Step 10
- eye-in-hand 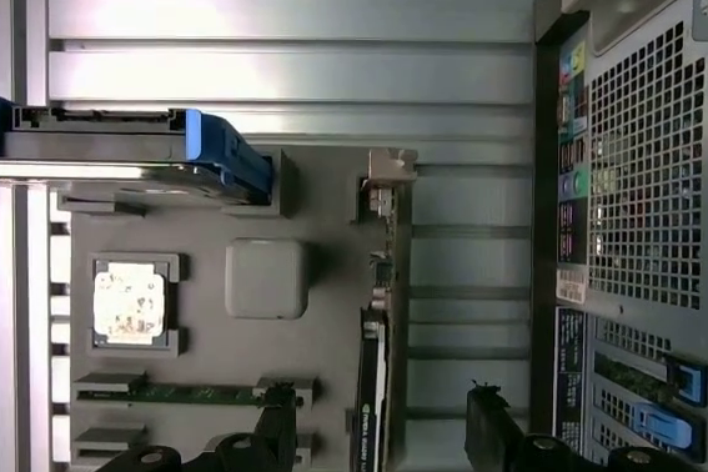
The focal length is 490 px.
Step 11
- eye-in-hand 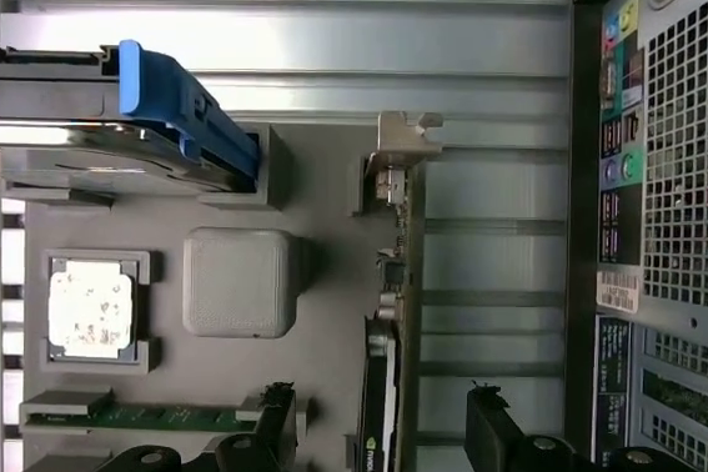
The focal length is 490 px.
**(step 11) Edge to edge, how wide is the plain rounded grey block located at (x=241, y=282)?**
3.1 centimetres

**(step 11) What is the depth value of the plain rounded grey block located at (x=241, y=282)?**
12.7 centimetres

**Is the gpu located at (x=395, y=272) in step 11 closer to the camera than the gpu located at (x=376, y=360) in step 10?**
yep

